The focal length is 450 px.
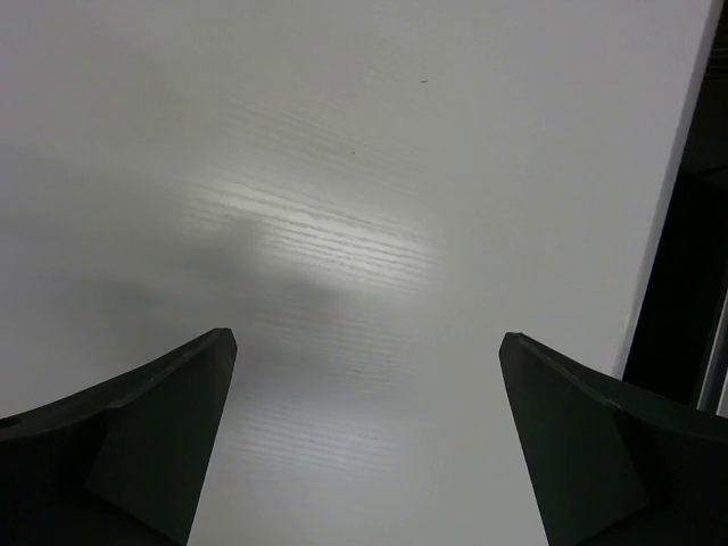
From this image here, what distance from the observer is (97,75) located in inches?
8.85

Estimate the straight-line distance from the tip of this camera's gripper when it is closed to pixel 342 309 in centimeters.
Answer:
12.5

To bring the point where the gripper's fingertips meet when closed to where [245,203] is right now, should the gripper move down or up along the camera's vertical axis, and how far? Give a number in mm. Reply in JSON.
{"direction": "up", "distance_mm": 64}

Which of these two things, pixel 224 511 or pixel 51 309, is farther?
pixel 224 511

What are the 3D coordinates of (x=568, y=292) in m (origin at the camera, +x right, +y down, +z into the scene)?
(0.140, 0.010, 0.319)

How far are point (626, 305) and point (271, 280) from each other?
26.2cm

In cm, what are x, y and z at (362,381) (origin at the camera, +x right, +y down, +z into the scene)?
(-0.6, 6.4, 28.0)

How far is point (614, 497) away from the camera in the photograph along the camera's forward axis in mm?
81

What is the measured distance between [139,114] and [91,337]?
0.120m

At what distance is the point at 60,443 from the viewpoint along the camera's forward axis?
0.068m

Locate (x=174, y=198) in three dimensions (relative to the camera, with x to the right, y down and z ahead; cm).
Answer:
(-10.7, -4.3, 24.0)

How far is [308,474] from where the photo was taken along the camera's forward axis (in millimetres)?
275

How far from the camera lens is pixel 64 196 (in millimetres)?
225

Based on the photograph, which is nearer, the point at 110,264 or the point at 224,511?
the point at 110,264

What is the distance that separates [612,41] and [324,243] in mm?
249

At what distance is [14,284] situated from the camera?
8.76 inches

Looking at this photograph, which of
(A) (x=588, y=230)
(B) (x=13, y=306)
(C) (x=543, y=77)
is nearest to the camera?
(B) (x=13, y=306)

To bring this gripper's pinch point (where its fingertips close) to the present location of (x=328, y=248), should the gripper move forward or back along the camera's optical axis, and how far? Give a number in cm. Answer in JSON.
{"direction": "forward", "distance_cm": 11.8}

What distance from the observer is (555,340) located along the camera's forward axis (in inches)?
12.57

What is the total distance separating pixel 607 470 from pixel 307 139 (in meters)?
0.225

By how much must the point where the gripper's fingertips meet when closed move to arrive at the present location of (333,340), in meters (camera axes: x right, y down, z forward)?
(-0.021, 0.016, 0.124)

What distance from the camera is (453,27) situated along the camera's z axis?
27.6cm

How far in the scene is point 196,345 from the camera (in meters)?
0.126

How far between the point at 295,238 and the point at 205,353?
142mm

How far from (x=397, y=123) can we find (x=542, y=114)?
0.104m

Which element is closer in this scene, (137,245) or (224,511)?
(137,245)

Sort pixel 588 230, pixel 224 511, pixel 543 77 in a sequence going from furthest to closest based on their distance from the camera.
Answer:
pixel 588 230
pixel 543 77
pixel 224 511
